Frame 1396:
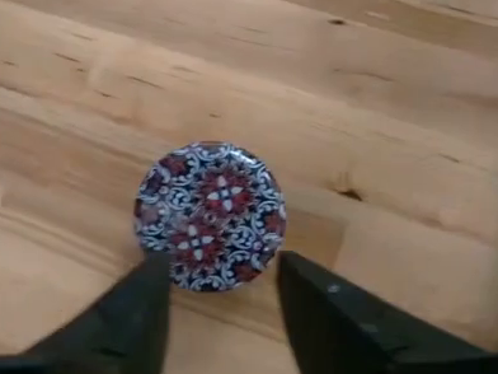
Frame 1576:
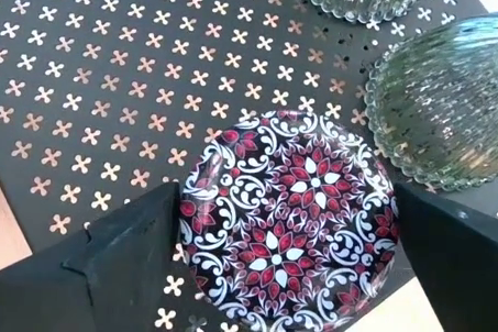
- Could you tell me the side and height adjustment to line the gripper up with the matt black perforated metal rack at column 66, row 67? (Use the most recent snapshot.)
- 84 mm left, 32 mm up
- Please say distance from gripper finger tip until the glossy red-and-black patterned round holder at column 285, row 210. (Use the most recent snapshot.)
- Roughly 18 mm
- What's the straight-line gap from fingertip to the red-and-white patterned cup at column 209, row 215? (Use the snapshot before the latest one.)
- Roughly 54 mm
